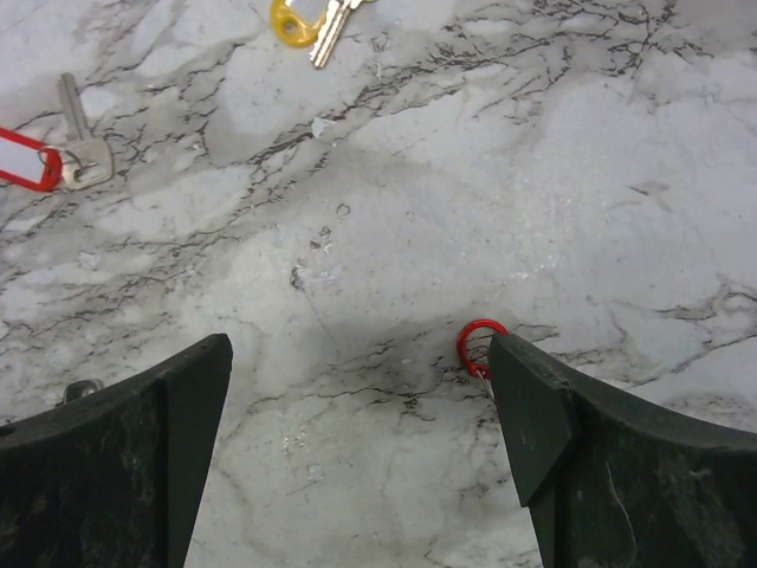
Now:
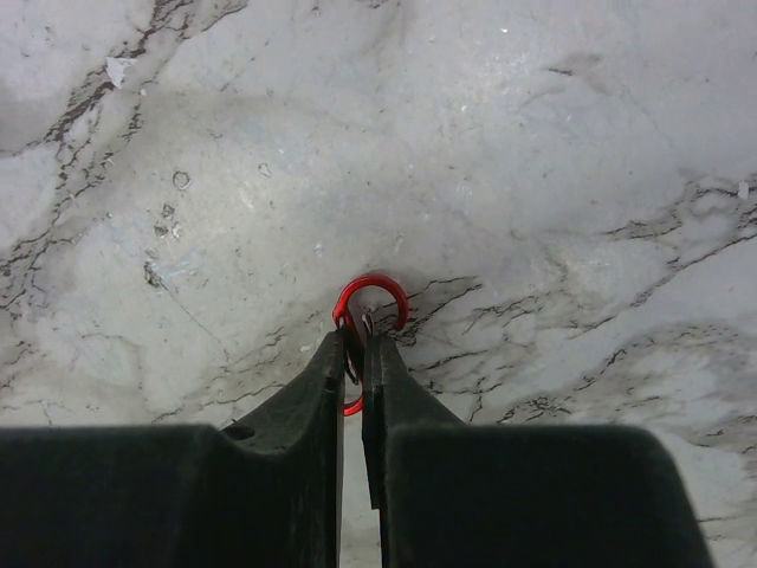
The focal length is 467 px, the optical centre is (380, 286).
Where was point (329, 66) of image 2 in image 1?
[476, 155]
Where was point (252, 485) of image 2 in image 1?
on the gripper
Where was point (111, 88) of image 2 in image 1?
[311, 137]
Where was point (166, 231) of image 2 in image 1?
[319, 246]
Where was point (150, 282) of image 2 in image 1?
[293, 283]
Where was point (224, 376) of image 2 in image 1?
[330, 373]
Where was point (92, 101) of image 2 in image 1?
[293, 143]
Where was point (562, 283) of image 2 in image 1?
[621, 343]
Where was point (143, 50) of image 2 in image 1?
[343, 117]
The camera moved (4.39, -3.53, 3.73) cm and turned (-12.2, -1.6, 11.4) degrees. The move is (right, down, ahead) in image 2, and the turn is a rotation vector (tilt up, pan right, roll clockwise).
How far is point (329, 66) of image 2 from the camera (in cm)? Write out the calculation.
Same point in image 1: (476, 155)
Lens distortion: small
Corrected for the turn = (476, 155) rotated by (12.2, 1.6, -11.4) degrees = (458, 18)
Shift in x = 458 - 329 = 129 px
Pixels from centre = 458 - 380 = 78 px
Depth = (focal length × move right - pixels from centre × move ahead) / shift = (467 × 4.39 - 78 × 3.73) / 129 = (2050.13 - 290.94) / 129 = 1759.19 / 129 = 13.6 cm
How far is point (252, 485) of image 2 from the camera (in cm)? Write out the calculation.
Same point in image 1: it moves with the camera, so can't triangulate
Estimated depth ≈ 3.8 cm
